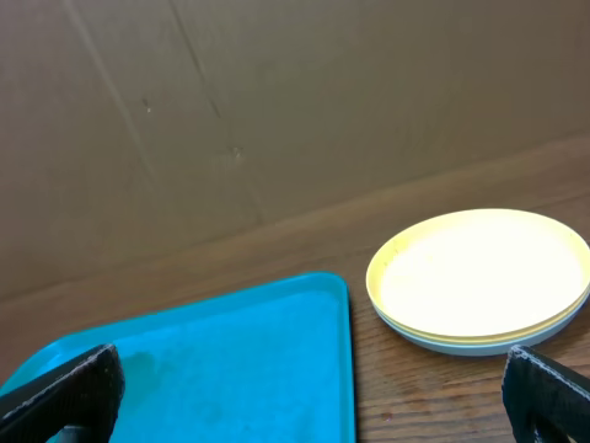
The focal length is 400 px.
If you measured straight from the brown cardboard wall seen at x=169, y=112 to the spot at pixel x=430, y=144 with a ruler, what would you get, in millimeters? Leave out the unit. 392
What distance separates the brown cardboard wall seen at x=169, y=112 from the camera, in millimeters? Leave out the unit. 601
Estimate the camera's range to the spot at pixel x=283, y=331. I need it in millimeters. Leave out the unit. 396
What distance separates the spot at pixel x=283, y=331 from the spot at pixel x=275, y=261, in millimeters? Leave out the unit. 150
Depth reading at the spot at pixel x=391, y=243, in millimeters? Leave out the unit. 420
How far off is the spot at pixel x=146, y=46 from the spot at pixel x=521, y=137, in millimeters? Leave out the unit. 551
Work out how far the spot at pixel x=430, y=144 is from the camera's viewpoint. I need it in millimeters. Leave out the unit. 582
